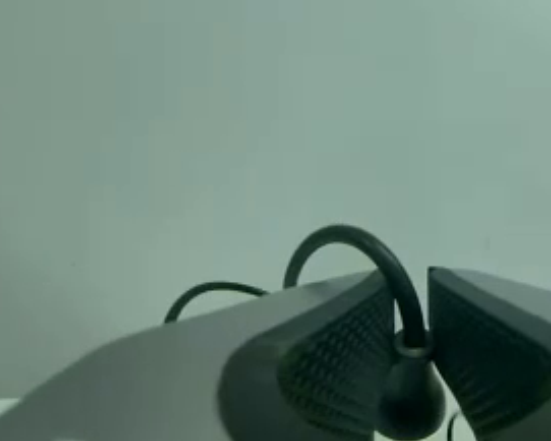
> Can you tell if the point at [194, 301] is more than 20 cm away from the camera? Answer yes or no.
yes
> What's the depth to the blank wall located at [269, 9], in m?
0.376 m
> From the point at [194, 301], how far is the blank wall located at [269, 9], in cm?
39.9 cm
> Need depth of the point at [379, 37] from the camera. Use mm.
368 mm
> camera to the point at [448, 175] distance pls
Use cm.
38.8 cm
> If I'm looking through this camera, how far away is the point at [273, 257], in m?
0.417 m
